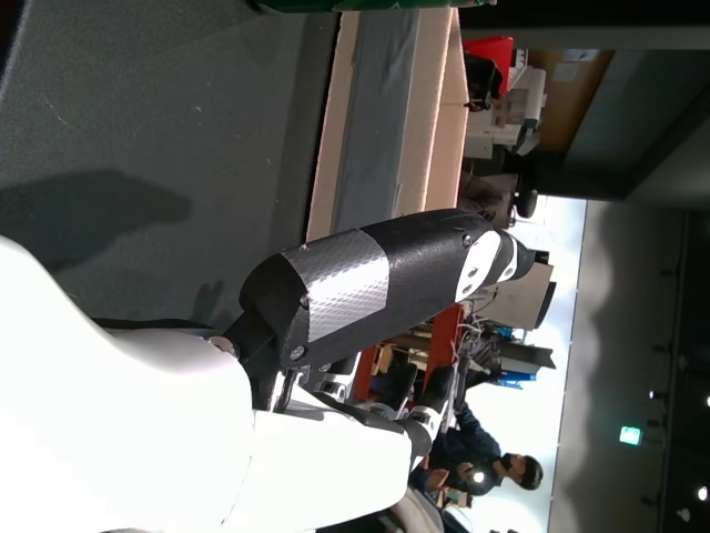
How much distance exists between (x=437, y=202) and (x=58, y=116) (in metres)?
0.414

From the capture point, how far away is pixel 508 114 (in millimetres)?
3935

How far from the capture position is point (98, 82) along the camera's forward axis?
0.159 m

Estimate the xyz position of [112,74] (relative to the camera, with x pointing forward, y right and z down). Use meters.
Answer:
(0.164, -0.093, -0.074)

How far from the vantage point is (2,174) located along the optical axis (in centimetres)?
13.2

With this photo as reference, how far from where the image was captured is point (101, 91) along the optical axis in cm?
16.1

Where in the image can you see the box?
(382,110)

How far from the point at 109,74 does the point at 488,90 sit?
203.8cm

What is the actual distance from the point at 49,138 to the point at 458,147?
0.432m

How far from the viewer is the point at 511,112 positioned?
392.5 centimetres

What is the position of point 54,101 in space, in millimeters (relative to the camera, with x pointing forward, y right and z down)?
(144, -101, -56)

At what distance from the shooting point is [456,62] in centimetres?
41.0

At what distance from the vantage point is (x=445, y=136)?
0.508 meters

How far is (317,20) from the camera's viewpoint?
1.070ft
